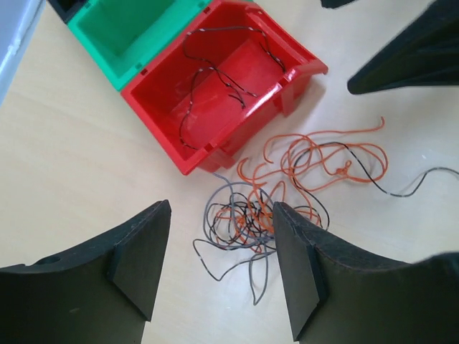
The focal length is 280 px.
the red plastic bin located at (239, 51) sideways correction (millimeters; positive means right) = 17
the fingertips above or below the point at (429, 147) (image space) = below
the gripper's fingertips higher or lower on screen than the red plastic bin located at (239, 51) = lower
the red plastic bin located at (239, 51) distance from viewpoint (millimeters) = 345
